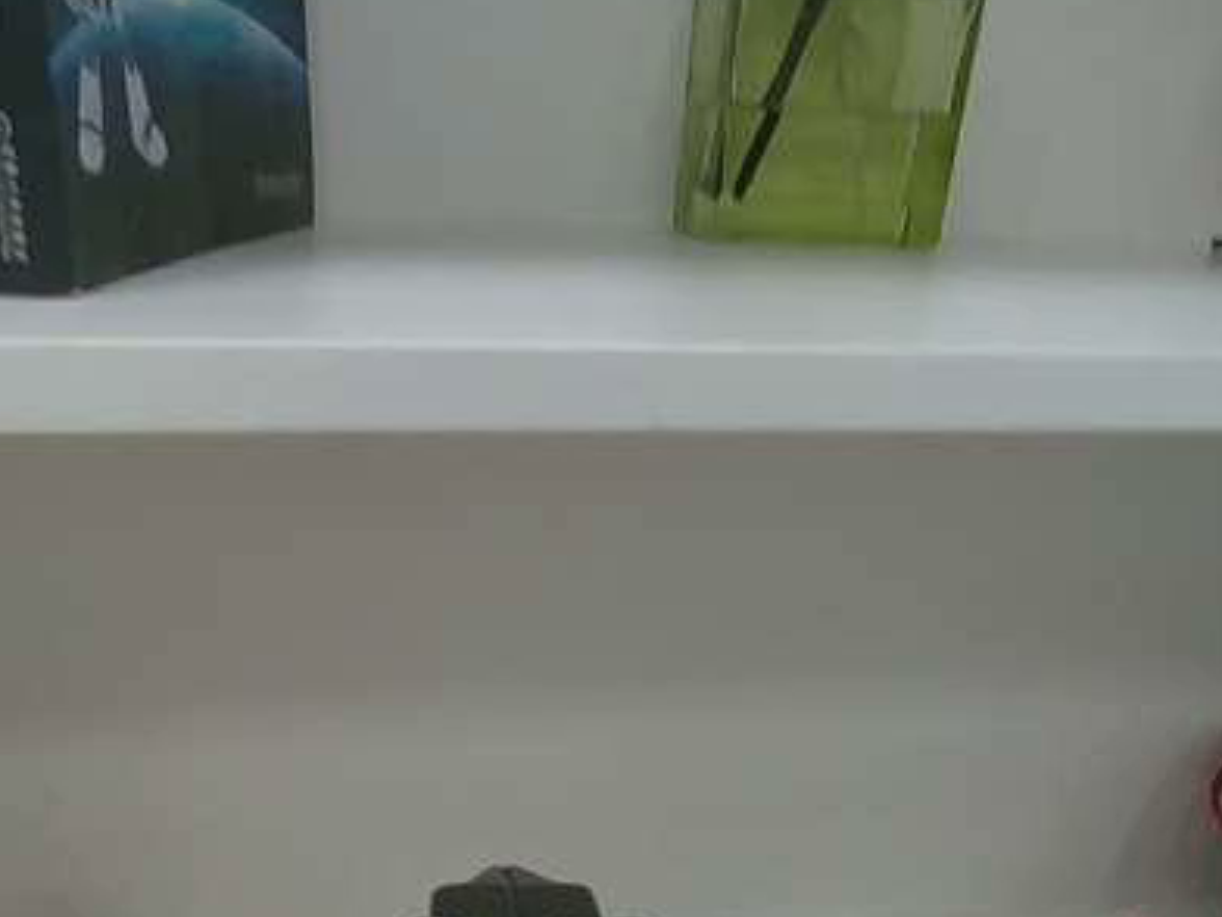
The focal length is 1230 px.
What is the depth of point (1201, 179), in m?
0.51
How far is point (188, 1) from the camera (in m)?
0.33
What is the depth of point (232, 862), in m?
0.55
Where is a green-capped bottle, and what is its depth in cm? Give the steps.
Position in the image: (827, 92)
Edge pixels: (694, 50), (967, 77)
Apparent size = √((967 − 694)² + (77 − 50)²) = 274 px
Physical size ≈ 9.6 cm
Depth = focal length × physical size / apparent size = 1230 × 9.6 / 274 = 43.1 cm
